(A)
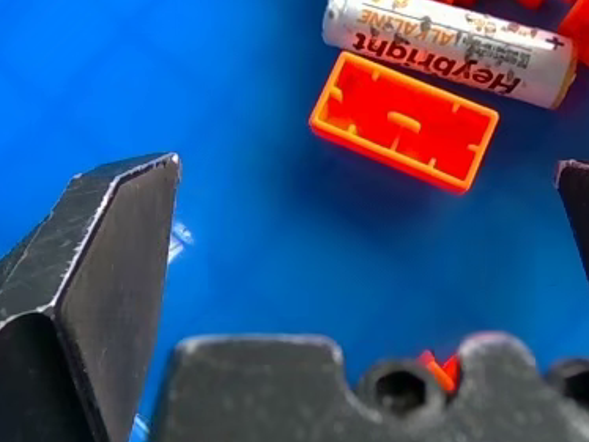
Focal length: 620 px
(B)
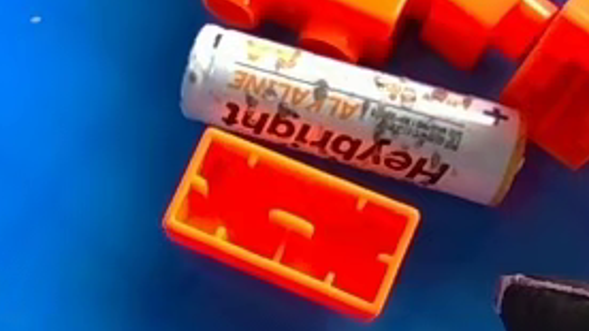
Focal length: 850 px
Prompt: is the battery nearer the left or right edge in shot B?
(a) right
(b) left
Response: a

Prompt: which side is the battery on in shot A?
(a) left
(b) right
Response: b

